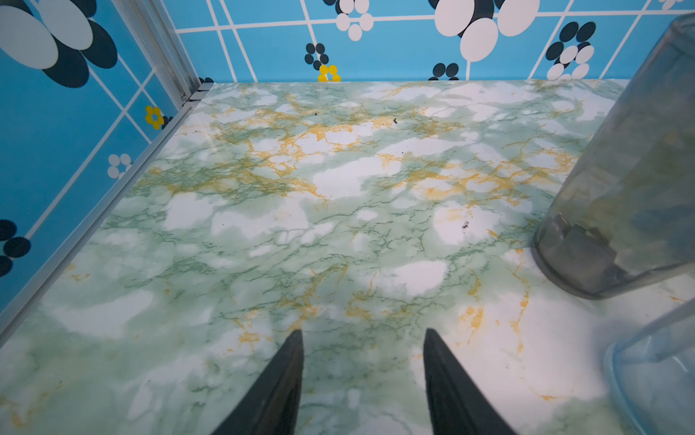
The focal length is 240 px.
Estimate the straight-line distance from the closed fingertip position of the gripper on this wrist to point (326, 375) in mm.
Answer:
71

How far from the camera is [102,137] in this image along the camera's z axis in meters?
0.295

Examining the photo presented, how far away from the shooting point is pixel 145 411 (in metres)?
0.136

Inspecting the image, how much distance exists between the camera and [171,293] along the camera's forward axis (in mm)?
176

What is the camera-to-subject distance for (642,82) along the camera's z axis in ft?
0.340

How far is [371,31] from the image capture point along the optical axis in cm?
36.7

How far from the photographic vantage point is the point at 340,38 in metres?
0.374

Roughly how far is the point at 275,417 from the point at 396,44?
0.428m

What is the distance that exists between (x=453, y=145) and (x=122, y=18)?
17.76 inches

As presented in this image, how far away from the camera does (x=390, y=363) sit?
148 millimetres

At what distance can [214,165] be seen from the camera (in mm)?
262

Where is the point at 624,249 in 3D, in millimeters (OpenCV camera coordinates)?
(139, 24, 129)

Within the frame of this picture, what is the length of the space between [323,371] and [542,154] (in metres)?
0.285

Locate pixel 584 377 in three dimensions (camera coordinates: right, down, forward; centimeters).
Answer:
(12.9, 9.6, 14.2)

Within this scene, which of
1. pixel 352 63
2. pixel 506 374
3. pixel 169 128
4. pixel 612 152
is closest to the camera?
pixel 612 152

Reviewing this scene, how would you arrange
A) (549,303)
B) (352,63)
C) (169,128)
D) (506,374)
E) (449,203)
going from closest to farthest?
(506,374) → (549,303) → (449,203) → (169,128) → (352,63)

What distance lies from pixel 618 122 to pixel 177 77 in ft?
1.687

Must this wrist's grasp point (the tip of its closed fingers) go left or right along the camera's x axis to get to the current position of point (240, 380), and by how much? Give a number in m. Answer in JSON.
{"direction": "left", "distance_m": 0.072}

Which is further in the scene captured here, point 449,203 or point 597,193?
point 449,203

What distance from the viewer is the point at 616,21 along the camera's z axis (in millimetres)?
359

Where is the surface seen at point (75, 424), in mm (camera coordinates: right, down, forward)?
(-156, 113, 133)

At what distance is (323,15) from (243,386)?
0.412m

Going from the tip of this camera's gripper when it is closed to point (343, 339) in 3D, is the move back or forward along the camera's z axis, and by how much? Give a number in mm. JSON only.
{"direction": "forward", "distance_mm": 62}

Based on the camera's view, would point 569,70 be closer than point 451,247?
No

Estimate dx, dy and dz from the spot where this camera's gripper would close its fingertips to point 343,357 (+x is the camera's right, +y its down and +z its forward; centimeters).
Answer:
(-1.1, 3.9, 5.6)

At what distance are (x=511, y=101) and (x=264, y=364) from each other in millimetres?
386

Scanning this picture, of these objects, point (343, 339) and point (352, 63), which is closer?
point (343, 339)
